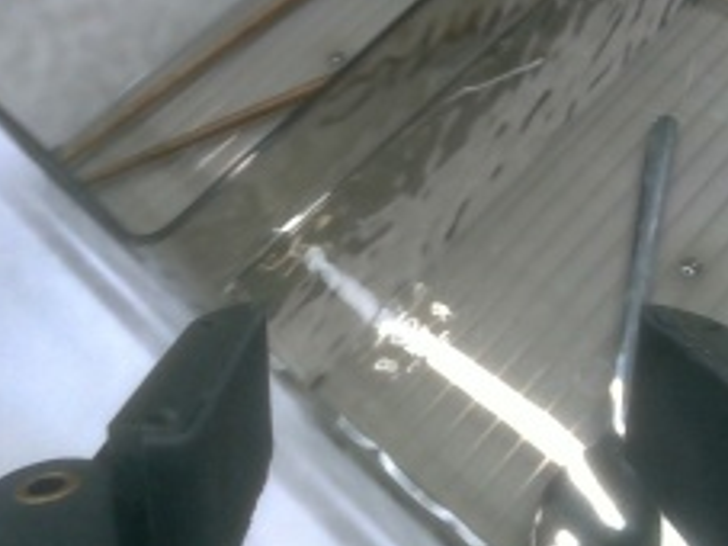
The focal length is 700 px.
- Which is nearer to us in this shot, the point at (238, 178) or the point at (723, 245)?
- the point at (238, 178)
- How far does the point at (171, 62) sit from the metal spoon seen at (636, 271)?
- 0.239 meters
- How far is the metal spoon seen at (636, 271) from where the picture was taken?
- 0.248 meters
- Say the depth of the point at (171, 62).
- 0.348 meters
